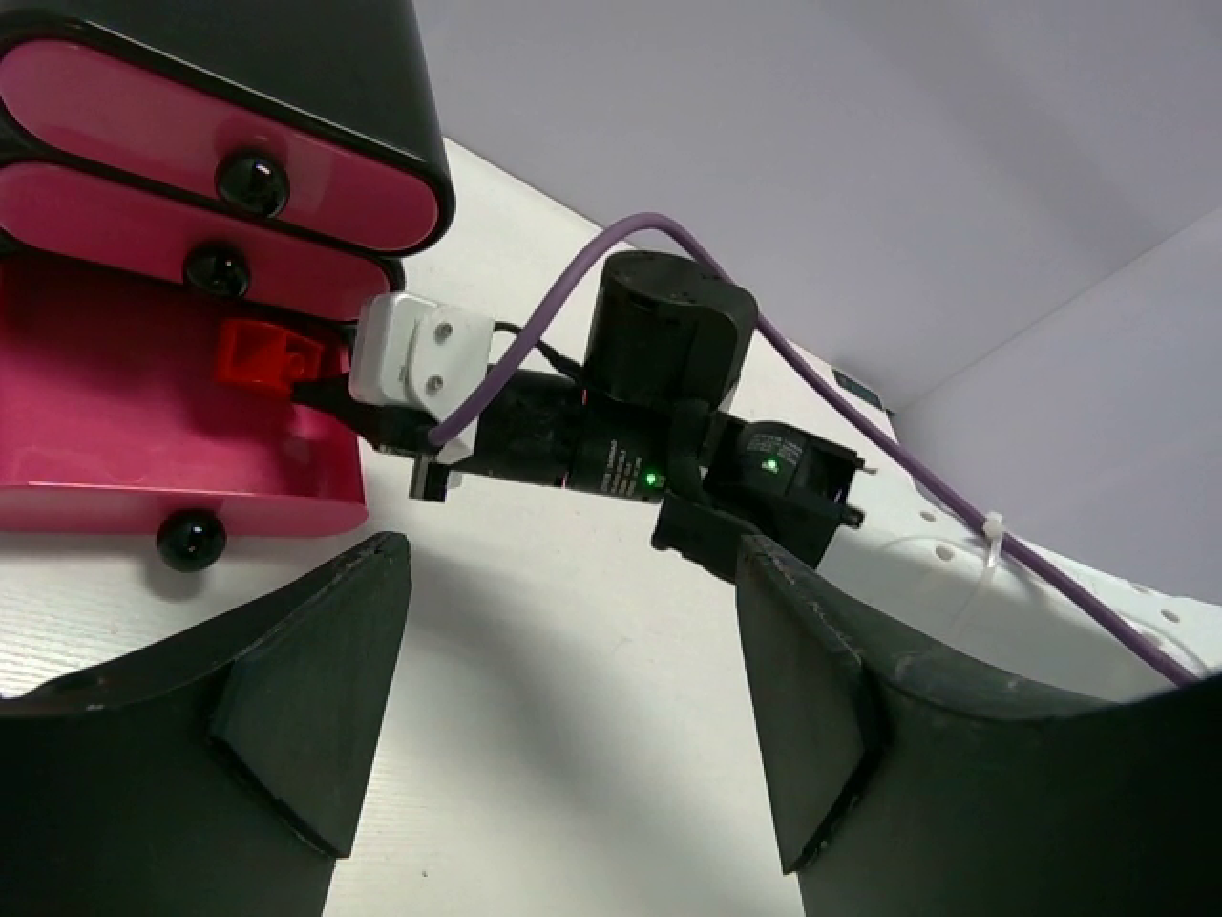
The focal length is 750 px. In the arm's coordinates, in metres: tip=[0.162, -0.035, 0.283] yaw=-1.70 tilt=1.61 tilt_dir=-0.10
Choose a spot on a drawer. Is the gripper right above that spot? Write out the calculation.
Drawer: pixel (86, 104)
Going straight down, the gripper lands at: (175, 851)
Error right in the image ~ -0.153 m
Error up in the image ~ 0.208 m
Image right, in the arm's axes = (cos(yaw), sin(yaw)) = (cos(-1.70), sin(-1.70)) = (-0.129, -0.992)
Image up, in the arm's axes = (-sin(yaw), cos(yaw)) = (0.992, -0.129)
Move = error right * image right + error up * image up = -0.153 * (-0.129, -0.992) + 0.208 * (0.992, -0.129) = (0.226, 0.125) m
Target = tip + move = (0.162, -0.035) + (0.226, 0.125) = (0.388, 0.090) m
Distance to move = sqrt(0.226**2 + 0.125**2) = 0.258 m
Lined up (within 0.02 m)? 0.258 >= 0.02, so no
